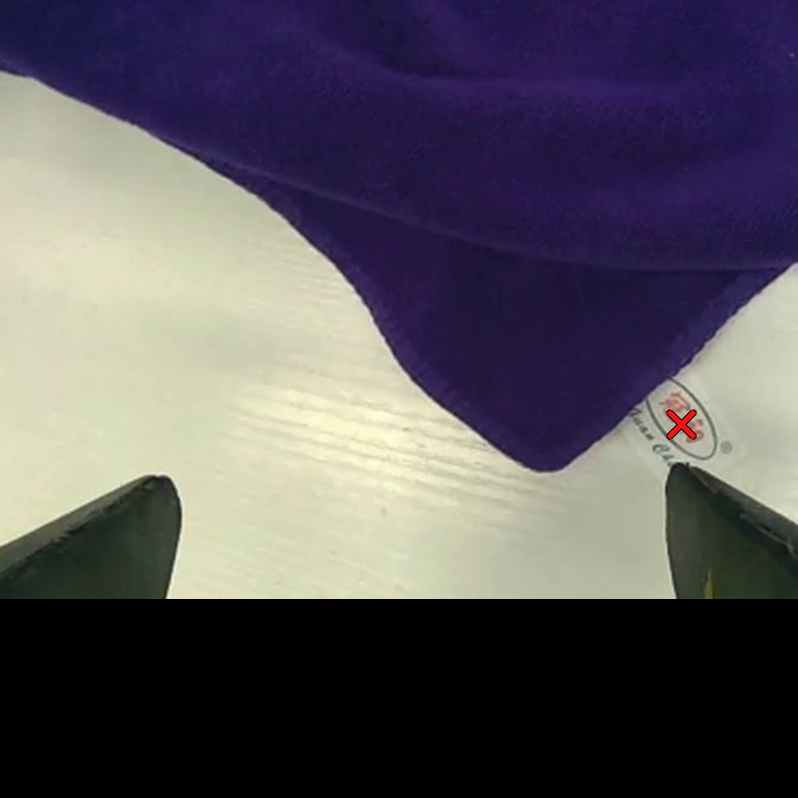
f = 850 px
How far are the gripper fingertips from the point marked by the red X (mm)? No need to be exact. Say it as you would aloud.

eighty-nine millimetres

